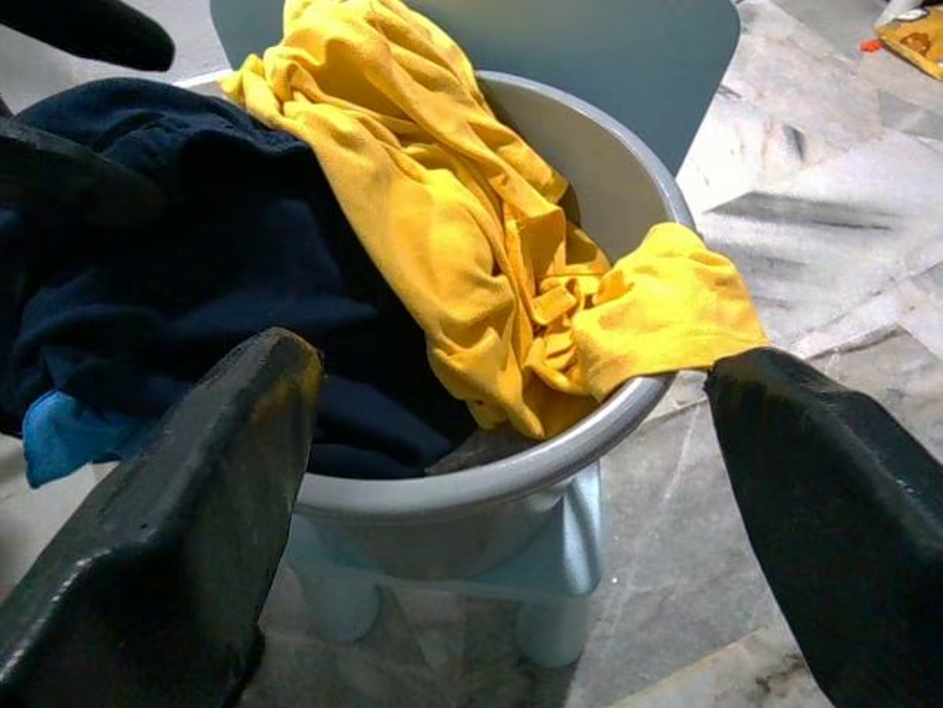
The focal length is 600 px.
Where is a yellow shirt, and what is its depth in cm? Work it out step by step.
Pixel: (442, 192)
Edges: (264, 55), (641, 374)
Size in pixels = √((641 - 264)² + (374 - 55)²) = 494 px
Actual size ≈ 25.5 cm
Depth = focal length × actual size / size in pixels = 600 × 25.5 / 494 = 31.0 cm
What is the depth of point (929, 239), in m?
1.11
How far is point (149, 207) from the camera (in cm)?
22.8
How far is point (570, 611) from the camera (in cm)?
60.9
